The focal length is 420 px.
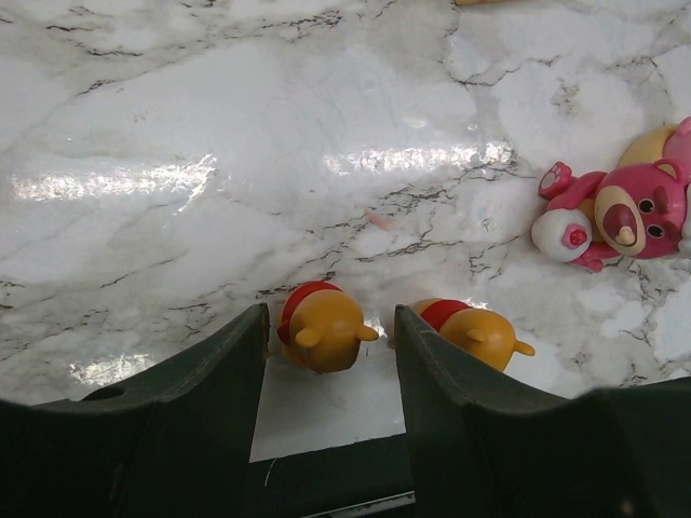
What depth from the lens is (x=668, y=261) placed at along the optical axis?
0.211m

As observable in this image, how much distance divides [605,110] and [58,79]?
0.227m

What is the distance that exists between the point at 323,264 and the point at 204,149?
0.062m

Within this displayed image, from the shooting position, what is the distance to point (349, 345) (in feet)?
0.403

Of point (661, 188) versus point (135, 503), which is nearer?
point (135, 503)

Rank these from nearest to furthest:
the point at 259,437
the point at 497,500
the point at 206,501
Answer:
the point at 497,500 < the point at 206,501 < the point at 259,437

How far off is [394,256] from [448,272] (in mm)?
26

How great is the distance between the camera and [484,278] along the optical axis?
0.610 ft

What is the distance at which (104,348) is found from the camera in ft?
0.494

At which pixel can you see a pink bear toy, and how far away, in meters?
(632, 210), 0.149 meters

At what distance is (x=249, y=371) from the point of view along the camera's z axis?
0.392 ft

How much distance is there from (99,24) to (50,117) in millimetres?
37

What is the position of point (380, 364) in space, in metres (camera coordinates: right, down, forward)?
(0.013, 0.042, 0.176)

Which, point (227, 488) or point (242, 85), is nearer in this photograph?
point (227, 488)

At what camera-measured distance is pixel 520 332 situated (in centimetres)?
19.2

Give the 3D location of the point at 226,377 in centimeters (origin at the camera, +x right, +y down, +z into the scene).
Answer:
(-2.8, 2.6, 9.7)

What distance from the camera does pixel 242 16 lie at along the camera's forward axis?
0.156m

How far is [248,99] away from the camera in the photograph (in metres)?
0.158
